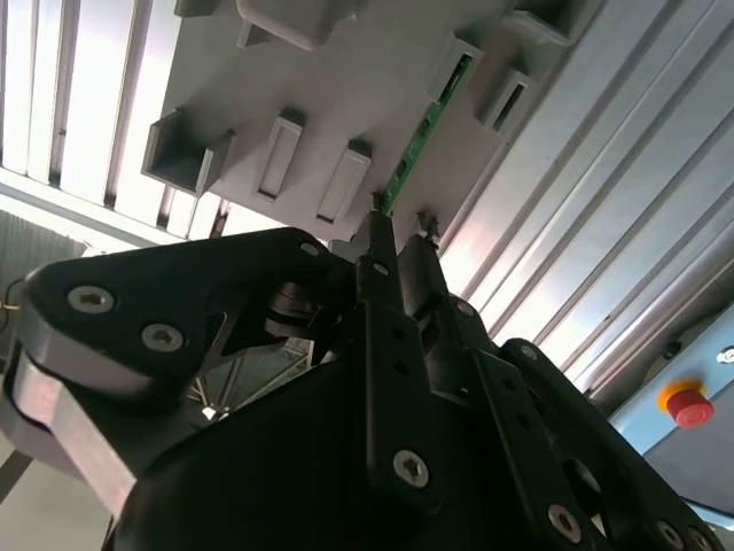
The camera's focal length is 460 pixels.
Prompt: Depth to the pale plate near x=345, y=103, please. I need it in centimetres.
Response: 28.5 cm

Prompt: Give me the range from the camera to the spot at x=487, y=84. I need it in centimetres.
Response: 27.6 cm

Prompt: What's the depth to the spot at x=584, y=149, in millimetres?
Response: 302 mm

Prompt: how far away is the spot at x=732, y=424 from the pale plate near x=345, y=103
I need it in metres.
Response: 0.416 m

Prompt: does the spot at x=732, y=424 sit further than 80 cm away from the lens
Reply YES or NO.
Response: NO

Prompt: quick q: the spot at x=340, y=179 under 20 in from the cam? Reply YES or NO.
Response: YES

